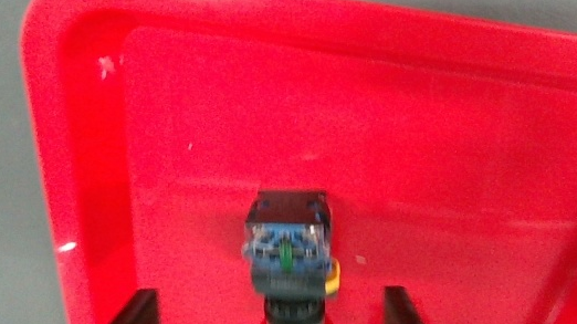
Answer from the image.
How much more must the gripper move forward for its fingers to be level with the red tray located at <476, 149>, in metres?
About 0.02 m along the axis.
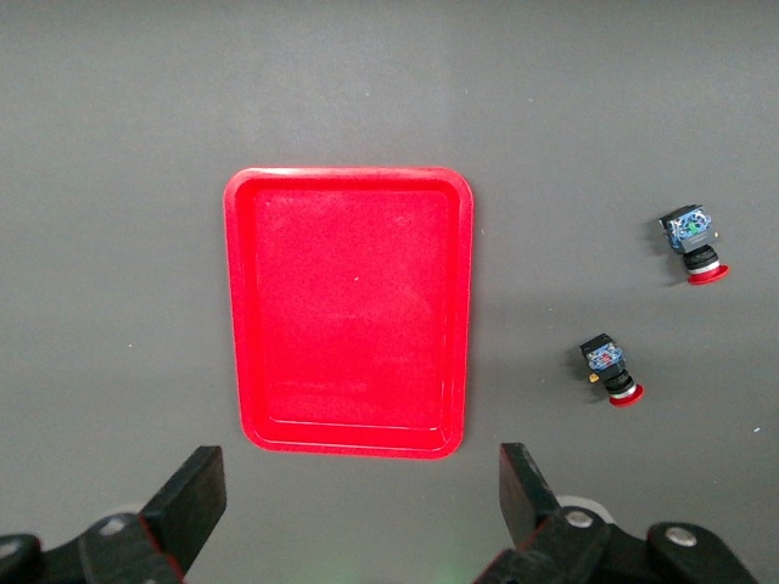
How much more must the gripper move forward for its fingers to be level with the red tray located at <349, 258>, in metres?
About 0.38 m along the axis.
